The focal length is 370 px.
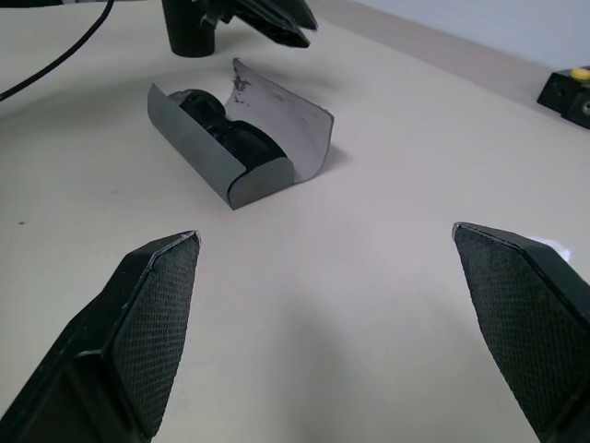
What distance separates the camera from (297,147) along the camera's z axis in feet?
0.979

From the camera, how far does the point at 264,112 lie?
0.321 metres

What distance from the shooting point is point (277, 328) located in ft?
0.598

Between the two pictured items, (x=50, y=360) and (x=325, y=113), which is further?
(x=325, y=113)

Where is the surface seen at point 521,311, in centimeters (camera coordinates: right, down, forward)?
(4.6, 1.8, 7.1)

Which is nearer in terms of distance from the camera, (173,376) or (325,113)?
(173,376)

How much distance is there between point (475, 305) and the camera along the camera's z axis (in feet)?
0.297

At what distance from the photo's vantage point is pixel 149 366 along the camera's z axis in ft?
0.220

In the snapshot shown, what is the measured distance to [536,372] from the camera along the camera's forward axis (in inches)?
2.62

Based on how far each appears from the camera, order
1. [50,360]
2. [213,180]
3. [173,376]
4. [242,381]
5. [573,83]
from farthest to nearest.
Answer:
1. [573,83]
2. [213,180]
3. [242,381]
4. [173,376]
5. [50,360]

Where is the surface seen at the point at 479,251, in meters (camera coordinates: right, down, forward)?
(0.046, 0.007, 0.088)

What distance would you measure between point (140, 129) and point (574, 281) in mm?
336

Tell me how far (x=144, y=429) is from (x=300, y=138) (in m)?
0.256

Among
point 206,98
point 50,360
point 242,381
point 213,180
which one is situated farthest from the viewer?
point 206,98

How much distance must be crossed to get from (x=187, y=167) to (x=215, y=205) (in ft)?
0.176

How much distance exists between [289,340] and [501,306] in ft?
0.384

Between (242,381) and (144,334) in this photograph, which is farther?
(242,381)

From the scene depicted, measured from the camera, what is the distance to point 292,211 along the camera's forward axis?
0.843 feet

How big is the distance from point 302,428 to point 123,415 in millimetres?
102

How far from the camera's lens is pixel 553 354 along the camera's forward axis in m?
0.063

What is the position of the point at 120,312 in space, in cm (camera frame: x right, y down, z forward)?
(-2.9, 1.5, 6.1)

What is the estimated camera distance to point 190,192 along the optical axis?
26.5 cm

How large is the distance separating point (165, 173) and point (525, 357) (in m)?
0.262
